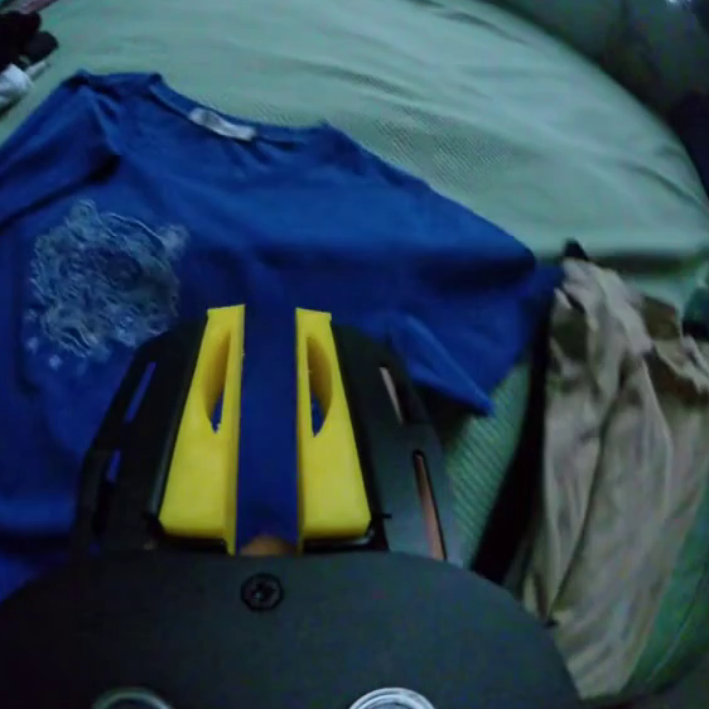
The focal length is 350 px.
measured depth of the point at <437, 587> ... 51 millimetres.
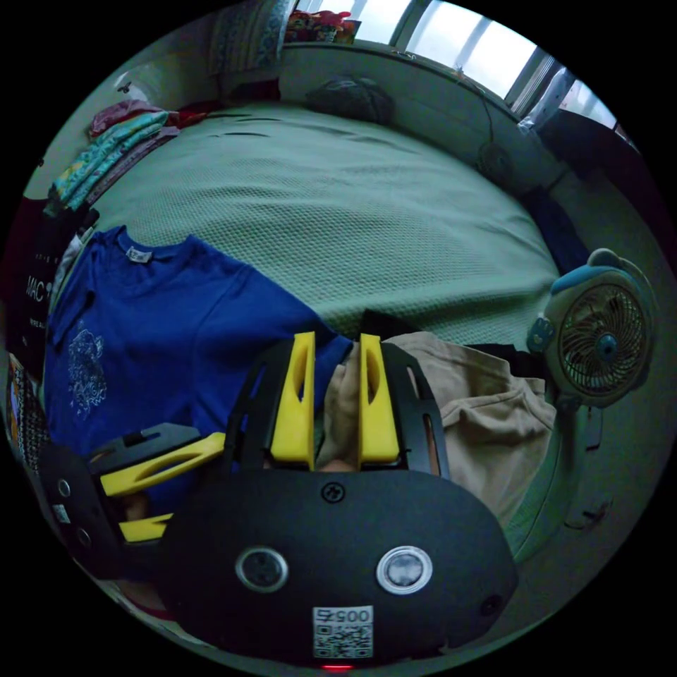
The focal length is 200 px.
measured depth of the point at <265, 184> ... 259 millimetres.
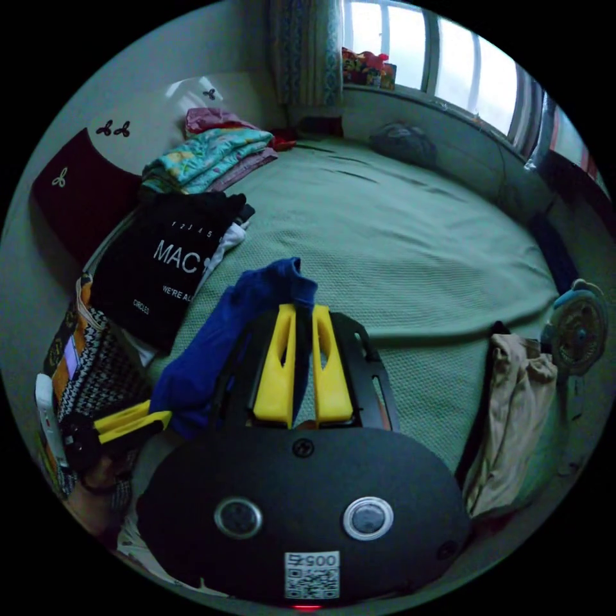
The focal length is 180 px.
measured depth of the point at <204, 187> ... 468 millimetres.
